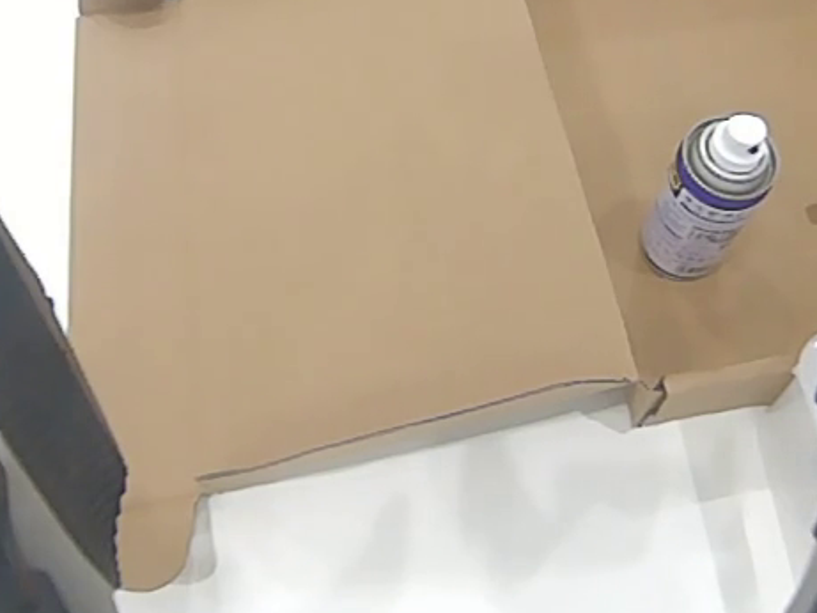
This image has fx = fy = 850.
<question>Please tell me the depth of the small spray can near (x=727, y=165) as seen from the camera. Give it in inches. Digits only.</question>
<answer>14.4</answer>
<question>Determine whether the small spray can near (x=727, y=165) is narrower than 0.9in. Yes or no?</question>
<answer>no</answer>
